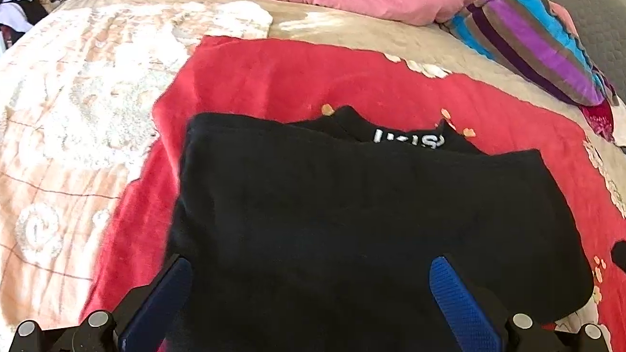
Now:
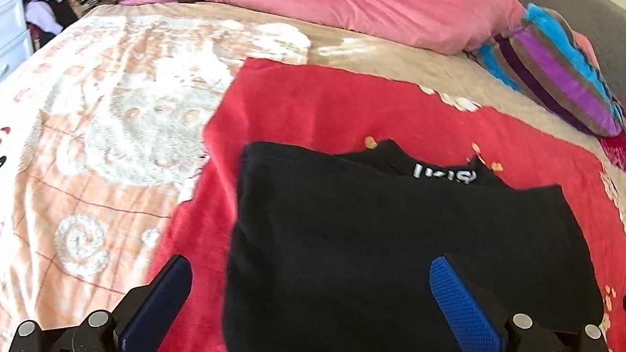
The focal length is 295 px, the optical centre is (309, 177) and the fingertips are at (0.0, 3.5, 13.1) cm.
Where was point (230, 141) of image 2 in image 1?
[177, 116]
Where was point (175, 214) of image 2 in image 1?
[124, 194]
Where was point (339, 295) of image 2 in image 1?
[287, 271]
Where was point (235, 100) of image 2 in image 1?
[186, 76]
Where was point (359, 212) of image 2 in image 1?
[308, 180]
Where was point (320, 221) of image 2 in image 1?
[264, 191]
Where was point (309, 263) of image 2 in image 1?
[253, 237]
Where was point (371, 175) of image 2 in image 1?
[326, 142]
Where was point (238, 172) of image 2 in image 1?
[183, 146]
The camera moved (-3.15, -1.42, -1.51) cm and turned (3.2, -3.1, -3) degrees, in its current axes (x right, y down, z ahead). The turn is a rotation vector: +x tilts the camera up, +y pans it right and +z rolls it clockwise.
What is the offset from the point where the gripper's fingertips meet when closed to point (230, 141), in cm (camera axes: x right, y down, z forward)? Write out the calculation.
Match in image 1: (177, 116)
Lens distortion: too large to triangulate
Estimated depth ≈ 28.7 cm
Right of the camera ≈ -7.9 cm
Down from the camera ≈ -3.7 cm
Offset = (right, down, depth) − fingertips = (-7.9, -3.7, 28.7) − (0.0, 3.5, 13.1) = (-7.9, -7.2, 15.6) cm
Between the fingers? no
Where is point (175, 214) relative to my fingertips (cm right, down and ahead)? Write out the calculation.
Match in image 1: (124, 194)
Lens distortion: too large to triangulate
Estimated depth ≈ 24.8 cm
Right of the camera ≈ -12.2 cm
Down from the camera ≈ 3.4 cm
Offset = (right, down, depth) − fingertips = (-12.2, 3.4, 24.8) − (0.0, 3.5, 13.1) = (-12.2, -0.1, 11.7) cm
Between the fingers? no
